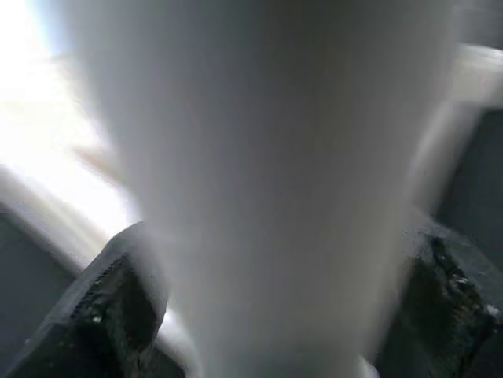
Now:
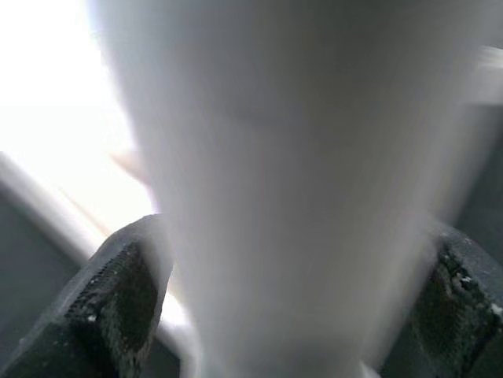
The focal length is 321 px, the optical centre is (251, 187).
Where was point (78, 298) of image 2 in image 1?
on the gripper
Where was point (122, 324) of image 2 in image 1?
on the gripper
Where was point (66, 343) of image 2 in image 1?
on the gripper
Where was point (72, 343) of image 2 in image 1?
on the gripper
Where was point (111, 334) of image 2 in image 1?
on the gripper
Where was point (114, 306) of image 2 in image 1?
on the gripper
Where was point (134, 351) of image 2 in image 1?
on the gripper
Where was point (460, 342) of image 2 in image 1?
on the gripper
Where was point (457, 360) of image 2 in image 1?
on the gripper
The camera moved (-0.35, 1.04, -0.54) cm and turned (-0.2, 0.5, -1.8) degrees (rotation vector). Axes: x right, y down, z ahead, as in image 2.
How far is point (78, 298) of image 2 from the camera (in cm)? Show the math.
In image 1: it moves with the camera, so can't triangulate
Estimated depth ≈ 5.9 cm
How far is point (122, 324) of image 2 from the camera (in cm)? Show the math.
In image 1: it moves with the camera, so can't triangulate
Estimated depth ≈ 6.9 cm
